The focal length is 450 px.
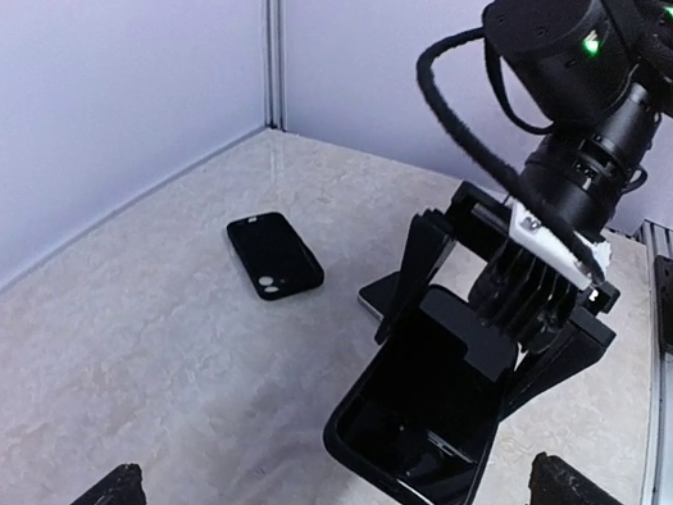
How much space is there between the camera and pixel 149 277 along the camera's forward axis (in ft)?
1.625

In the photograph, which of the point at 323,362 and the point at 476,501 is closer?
the point at 476,501

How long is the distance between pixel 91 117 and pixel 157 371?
15.00 inches

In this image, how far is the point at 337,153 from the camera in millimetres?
772

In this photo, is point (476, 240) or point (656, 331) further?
point (656, 331)

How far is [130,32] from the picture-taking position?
0.550 meters

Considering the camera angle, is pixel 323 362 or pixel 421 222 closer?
pixel 421 222

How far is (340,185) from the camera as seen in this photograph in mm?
676

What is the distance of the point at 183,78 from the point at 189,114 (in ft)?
0.211

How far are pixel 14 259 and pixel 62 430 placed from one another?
0.299 meters

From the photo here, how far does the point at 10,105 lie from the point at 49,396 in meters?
0.350

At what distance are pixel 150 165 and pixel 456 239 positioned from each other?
58.6 cm

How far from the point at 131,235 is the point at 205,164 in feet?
0.706

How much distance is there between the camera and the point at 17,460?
0.294 metres

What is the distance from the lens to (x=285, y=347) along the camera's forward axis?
16.54 inches

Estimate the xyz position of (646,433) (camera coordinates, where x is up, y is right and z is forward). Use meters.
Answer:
(-0.168, 0.293, 0.333)

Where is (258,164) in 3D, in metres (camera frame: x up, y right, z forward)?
(0.145, -0.128, 0.729)

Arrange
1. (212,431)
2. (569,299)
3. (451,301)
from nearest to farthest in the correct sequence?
(569,299), (451,301), (212,431)

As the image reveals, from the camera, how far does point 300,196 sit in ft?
2.118

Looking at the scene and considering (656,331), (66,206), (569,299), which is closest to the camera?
(569,299)

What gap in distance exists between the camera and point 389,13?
2.272ft

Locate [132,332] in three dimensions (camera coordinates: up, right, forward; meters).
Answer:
(-0.081, -0.208, 0.425)

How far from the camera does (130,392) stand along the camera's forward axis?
36.7 cm
